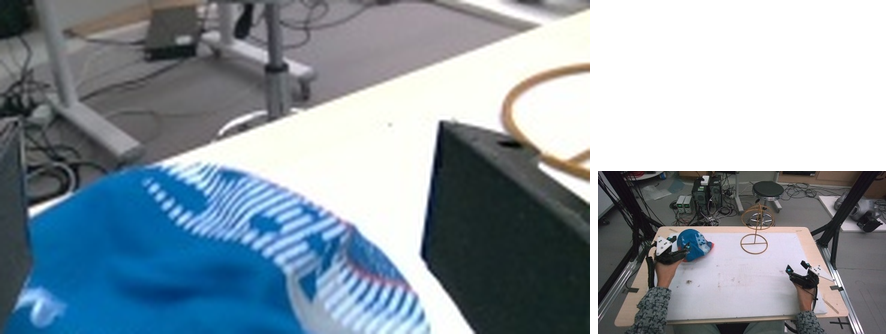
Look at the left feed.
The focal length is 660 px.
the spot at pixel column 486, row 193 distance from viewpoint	99 mm
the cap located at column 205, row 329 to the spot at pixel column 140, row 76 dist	2018 mm
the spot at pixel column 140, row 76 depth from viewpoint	2103 mm
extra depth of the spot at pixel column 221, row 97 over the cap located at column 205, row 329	1754 mm
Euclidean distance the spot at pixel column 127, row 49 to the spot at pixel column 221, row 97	596 mm
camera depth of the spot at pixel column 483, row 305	101 mm
